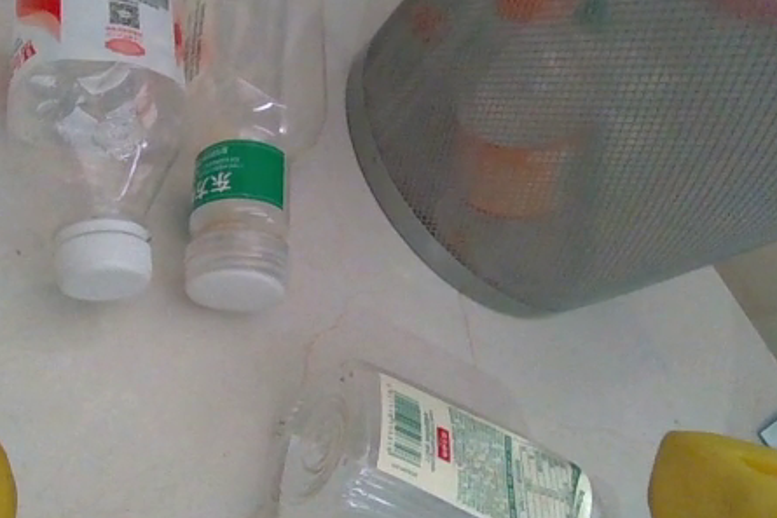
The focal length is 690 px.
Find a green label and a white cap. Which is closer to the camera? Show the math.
Green label: at (234, 168), depth ≈ 27.0 cm
White cap: at (102, 259), depth ≈ 22.4 cm
Depths: 22.4 < 27.0
Closer to the camera: white cap
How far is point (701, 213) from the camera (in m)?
0.273
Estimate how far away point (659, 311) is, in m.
0.483
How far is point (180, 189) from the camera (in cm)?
30.4
